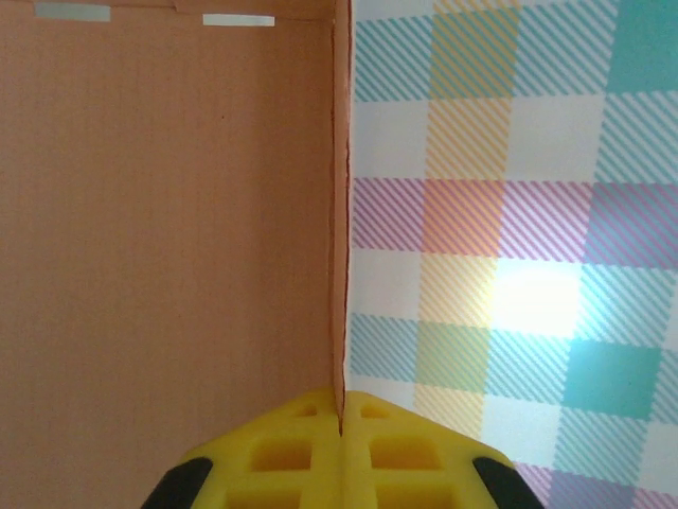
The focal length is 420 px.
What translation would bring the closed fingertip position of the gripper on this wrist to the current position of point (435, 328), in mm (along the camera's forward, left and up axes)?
(425, -125, -55)

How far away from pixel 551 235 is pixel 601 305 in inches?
3.72

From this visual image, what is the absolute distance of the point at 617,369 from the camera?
46.2 centimetres

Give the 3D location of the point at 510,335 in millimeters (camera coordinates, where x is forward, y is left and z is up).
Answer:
(492, -209, -94)

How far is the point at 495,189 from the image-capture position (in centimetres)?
46.3

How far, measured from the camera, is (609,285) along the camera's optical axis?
1.465ft

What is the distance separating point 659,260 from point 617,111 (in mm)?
159

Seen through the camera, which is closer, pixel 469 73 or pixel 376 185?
pixel 469 73

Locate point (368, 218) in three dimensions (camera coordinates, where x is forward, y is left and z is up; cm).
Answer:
(51.5, -4.2, 4.5)

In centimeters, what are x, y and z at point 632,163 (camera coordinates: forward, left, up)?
(41.7, -30.2, 9.3)

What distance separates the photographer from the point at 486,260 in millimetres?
482

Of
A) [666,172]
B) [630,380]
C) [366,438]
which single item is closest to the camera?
[366,438]

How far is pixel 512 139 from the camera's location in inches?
17.58

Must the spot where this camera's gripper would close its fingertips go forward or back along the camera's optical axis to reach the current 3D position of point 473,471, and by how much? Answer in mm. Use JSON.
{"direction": "back", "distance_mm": 30}

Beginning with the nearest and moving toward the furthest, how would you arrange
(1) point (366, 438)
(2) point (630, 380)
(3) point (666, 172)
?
(1) point (366, 438) → (3) point (666, 172) → (2) point (630, 380)

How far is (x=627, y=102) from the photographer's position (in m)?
0.41

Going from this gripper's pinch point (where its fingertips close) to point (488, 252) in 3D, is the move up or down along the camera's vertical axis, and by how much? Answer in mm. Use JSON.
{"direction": "up", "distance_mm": 39}

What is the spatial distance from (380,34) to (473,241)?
0.840 feet

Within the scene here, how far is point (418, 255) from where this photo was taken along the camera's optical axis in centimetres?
50.5

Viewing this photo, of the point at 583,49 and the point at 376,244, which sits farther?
the point at 376,244

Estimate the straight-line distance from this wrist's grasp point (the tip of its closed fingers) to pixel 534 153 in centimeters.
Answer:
43.4

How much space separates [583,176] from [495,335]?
20.2 cm

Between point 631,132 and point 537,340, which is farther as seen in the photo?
point 537,340

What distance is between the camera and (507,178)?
456 millimetres

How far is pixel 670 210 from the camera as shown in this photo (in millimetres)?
415

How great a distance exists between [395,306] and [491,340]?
0.12 m

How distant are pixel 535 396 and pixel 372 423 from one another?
1.648 feet
